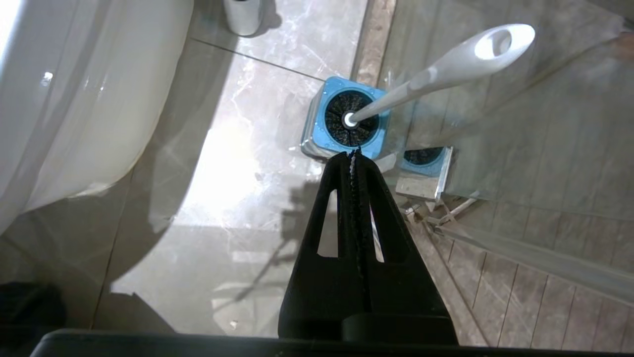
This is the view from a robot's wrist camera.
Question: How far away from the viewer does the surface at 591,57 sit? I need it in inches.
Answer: The surface at 591,57 sits about 27.5 inches away.

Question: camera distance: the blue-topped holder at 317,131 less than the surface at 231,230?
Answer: Yes.

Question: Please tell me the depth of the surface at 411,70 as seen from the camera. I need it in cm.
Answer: Close to 59.8 centimeters.

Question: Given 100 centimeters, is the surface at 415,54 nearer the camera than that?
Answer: Yes.

